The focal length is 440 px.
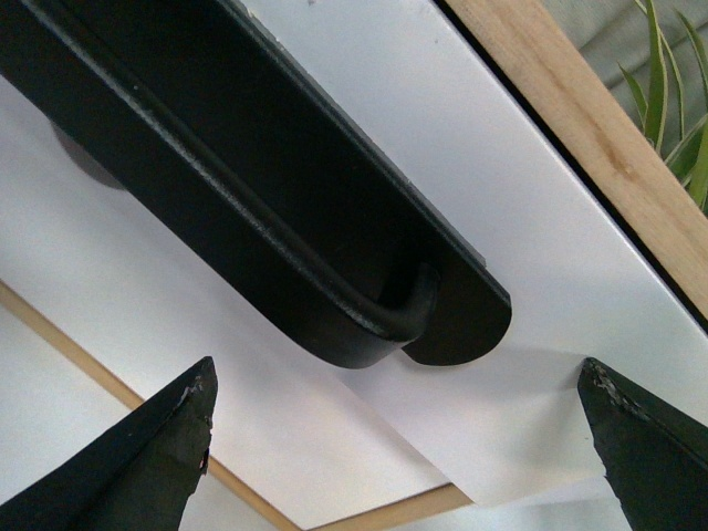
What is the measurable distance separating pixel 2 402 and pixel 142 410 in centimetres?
13.1

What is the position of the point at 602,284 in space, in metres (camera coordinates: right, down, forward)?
(0.054, 0.003, 0.096)

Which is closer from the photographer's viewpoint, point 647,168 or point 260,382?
point 647,168

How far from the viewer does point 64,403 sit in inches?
7.03

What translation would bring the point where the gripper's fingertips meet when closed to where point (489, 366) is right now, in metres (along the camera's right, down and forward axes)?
(0.026, 0.002, 0.011)

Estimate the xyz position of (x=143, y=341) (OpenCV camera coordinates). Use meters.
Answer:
(-0.078, 0.026, 0.162)

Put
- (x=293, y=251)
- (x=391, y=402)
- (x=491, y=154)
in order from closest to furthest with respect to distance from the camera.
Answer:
(x=293, y=251) < (x=491, y=154) < (x=391, y=402)

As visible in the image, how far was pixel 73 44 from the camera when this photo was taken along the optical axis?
2.40 inches

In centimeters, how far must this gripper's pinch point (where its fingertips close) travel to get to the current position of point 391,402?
2.8

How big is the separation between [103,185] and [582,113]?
0.126m

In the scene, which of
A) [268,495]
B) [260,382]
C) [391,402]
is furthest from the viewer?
[268,495]

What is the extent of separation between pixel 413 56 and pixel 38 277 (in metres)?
0.157

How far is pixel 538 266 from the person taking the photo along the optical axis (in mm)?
97

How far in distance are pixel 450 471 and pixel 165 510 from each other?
0.084m

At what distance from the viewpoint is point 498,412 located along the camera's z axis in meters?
0.118

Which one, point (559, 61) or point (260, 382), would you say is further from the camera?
point (260, 382)

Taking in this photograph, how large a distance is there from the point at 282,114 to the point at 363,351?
0.044 m

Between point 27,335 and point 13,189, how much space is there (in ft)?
0.237

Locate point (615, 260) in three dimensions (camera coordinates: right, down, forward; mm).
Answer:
(55, -2, 92)

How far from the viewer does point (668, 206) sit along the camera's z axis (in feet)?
0.280

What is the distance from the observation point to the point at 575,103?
0.265 ft

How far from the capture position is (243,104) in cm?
7.8

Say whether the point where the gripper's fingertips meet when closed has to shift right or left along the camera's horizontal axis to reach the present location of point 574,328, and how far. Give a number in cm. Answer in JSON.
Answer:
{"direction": "right", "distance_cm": 4.4}

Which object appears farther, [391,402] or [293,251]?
[391,402]

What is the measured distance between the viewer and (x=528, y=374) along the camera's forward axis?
11.1 centimetres

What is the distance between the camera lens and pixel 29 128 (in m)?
0.127

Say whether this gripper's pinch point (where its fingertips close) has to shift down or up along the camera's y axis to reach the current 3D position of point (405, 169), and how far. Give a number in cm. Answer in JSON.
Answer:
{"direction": "up", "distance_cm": 4.4}
